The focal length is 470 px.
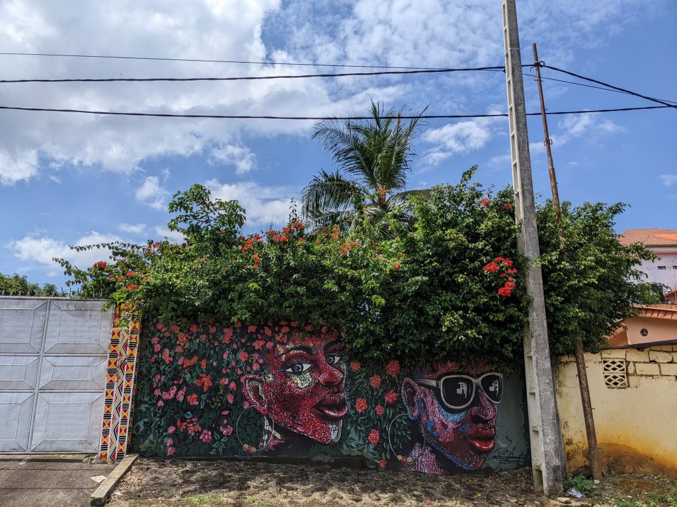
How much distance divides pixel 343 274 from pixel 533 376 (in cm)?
312

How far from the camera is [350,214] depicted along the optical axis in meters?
13.3

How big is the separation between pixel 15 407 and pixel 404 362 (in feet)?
19.4

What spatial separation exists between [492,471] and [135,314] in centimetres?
602

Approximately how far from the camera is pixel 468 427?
7.31 m

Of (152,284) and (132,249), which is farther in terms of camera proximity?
(132,249)

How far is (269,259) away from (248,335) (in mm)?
1302

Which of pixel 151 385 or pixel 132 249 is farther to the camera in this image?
pixel 132 249

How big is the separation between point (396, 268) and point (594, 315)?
3118 millimetres

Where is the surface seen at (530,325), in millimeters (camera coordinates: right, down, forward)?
(2785, 1050, 6797)

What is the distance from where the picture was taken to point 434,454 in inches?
285

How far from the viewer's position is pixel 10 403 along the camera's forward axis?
7027mm

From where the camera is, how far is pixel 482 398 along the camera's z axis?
7391mm

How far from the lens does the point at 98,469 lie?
6.58 metres

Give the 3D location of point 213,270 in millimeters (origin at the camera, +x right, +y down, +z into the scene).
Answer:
(-1942, 272, 7266)

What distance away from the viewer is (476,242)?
274 inches

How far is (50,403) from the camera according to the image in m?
7.10

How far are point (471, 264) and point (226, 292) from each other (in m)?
3.73

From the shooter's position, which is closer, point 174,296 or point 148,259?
point 174,296

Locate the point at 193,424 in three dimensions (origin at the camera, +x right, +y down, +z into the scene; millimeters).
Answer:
(-2219, 2623, 7168)

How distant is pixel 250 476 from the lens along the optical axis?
663 centimetres
